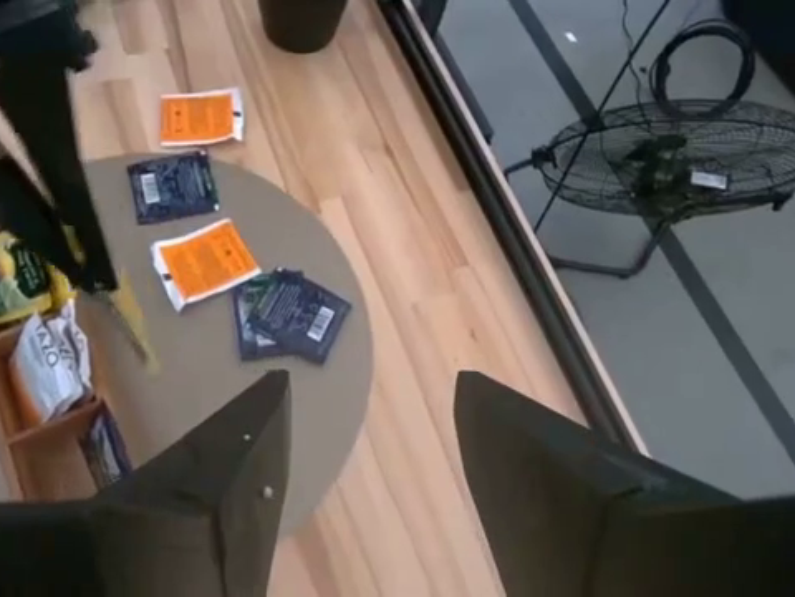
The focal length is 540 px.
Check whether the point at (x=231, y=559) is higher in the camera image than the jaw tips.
No.
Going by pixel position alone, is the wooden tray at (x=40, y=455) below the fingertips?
Yes.
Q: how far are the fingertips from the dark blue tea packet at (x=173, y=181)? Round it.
The gap is 44 centimetres.
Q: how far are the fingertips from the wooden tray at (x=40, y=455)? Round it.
The gap is 37 centimetres.
